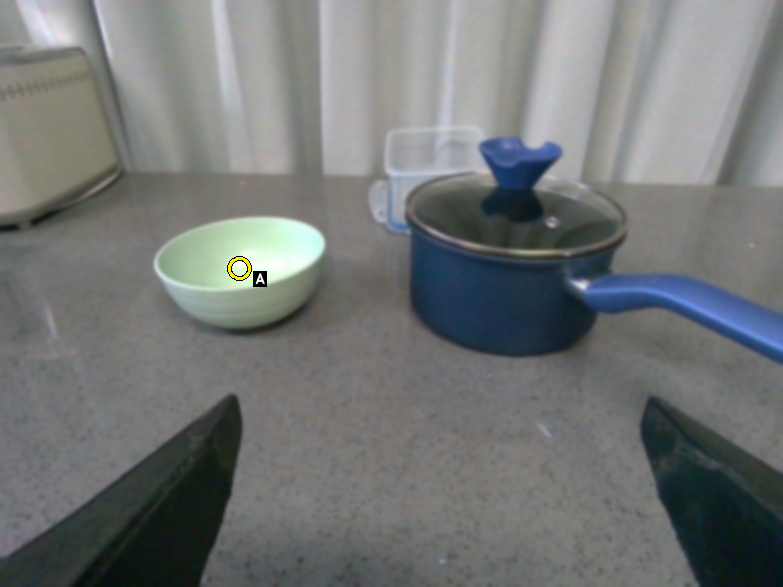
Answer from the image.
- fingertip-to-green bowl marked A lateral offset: 14.9 cm left
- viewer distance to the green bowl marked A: 44.5 cm
